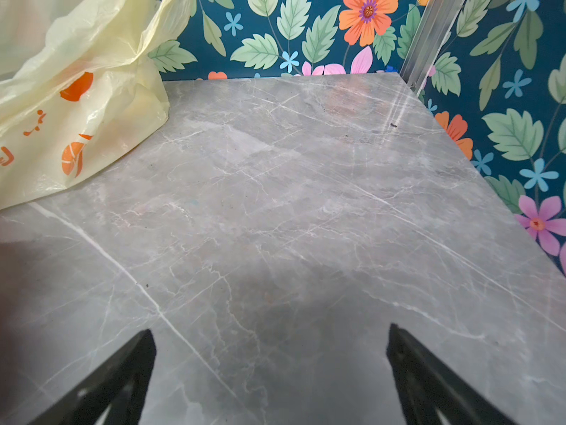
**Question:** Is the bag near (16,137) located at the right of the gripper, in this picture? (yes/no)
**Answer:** No

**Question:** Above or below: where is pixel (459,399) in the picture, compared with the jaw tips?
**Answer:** Below

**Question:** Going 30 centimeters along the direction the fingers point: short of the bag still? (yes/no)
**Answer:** No

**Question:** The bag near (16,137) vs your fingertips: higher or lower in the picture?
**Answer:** Higher

